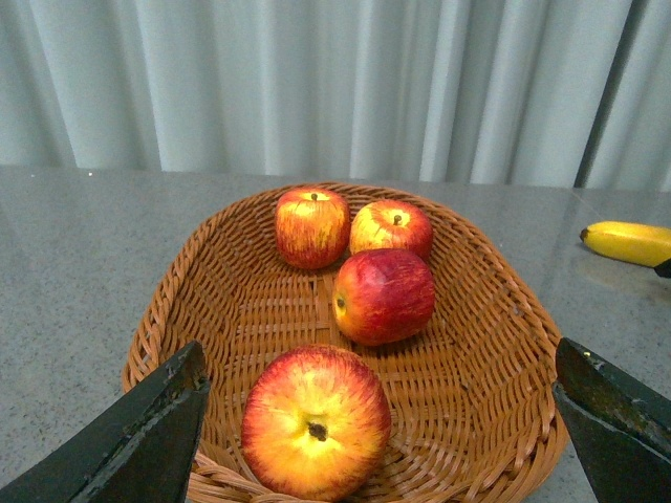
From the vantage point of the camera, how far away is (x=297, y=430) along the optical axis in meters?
0.169

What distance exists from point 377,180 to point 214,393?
48.3 cm

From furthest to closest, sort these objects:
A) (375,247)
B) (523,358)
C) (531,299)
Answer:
(375,247) > (531,299) > (523,358)

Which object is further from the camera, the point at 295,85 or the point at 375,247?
the point at 295,85

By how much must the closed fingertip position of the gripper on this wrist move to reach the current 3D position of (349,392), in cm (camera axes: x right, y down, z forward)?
(-0.3, 3.5, 7.3)

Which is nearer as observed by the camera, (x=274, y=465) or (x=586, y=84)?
(x=274, y=465)

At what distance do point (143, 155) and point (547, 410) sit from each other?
705 millimetres

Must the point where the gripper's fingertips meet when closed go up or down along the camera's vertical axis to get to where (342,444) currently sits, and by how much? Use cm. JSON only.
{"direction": "down", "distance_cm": 5.5}

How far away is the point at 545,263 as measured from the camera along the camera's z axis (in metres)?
0.441

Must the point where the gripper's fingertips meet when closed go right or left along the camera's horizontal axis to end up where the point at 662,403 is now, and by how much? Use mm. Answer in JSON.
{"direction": "right", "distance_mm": 51}

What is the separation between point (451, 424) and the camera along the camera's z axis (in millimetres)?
245

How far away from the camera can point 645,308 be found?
0.374 meters

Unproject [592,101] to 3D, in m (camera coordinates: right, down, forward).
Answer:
(0.366, -0.222, 0.588)

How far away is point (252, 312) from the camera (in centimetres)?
33.6

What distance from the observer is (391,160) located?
676mm

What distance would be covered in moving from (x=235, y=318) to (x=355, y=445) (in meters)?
0.180

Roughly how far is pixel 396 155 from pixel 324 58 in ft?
0.603

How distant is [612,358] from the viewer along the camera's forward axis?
316 mm

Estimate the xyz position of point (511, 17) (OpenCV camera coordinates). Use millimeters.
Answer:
(232, -316, 545)

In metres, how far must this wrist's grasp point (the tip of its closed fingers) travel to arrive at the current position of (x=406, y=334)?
0.192

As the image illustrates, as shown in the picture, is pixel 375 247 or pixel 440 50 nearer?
pixel 375 247

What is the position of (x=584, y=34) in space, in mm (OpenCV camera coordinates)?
(333, -298, 552)

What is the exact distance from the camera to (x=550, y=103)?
1.999 ft

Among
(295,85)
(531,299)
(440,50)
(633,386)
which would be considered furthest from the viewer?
(295,85)

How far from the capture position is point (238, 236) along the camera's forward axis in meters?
0.379

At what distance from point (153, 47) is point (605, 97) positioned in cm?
64.5

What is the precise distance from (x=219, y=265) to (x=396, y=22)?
437 mm
